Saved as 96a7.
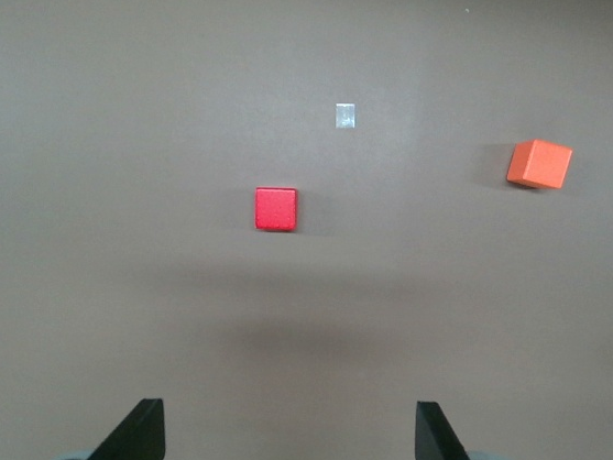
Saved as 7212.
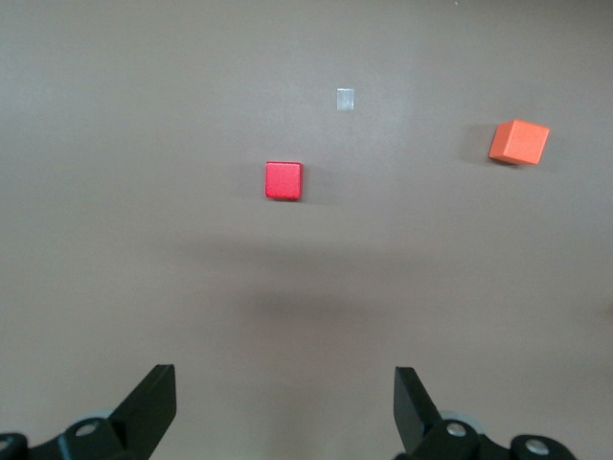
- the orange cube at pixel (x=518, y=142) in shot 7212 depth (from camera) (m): 0.48
